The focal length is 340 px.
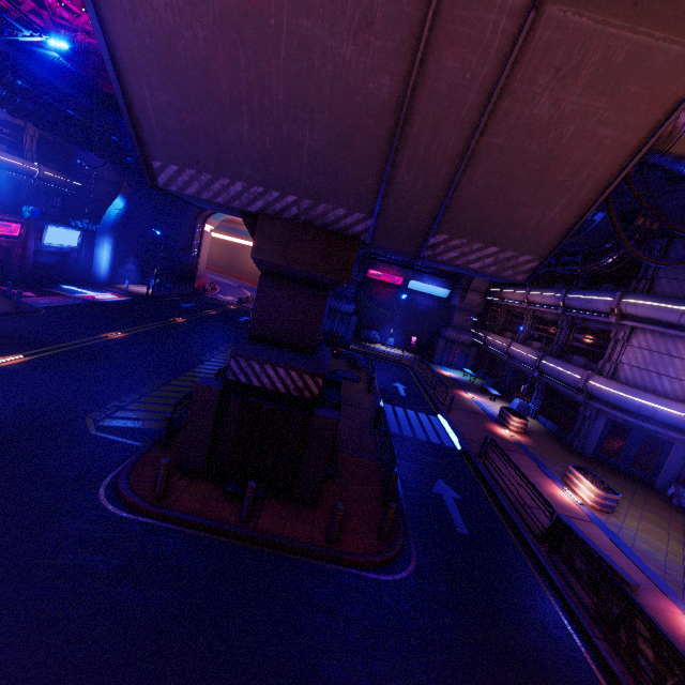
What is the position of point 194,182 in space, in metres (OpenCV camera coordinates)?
(-3.68, -3.97, 8.51)

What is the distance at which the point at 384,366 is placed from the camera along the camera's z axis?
97.8 feet

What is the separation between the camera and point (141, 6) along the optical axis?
19.3 ft

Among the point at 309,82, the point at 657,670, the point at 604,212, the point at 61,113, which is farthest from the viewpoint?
the point at 61,113

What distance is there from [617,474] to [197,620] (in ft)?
69.1

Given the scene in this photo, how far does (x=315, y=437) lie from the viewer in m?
9.36

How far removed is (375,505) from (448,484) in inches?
164

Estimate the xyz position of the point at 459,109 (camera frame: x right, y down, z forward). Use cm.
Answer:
(211, -419, 617)

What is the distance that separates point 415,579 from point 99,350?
683 inches

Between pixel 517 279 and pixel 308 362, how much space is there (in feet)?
19.7

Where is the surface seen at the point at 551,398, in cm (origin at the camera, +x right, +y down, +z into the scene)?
(1461, 392, 2392)

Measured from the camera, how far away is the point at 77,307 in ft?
76.7

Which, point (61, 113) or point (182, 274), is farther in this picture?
point (182, 274)

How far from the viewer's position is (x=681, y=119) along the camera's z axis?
696cm

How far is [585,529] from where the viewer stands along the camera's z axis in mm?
12188

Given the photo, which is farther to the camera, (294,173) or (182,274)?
(182,274)

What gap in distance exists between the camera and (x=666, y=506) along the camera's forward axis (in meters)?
15.8

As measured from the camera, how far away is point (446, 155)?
6840mm

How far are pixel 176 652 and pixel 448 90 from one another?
10581 mm

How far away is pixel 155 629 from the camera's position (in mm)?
5902

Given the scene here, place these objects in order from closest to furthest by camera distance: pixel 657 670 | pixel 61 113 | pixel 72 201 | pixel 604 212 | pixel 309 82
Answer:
pixel 309 82, pixel 657 670, pixel 604 212, pixel 61 113, pixel 72 201

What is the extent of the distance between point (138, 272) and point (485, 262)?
37.9m

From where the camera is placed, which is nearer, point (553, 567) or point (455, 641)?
point (455, 641)
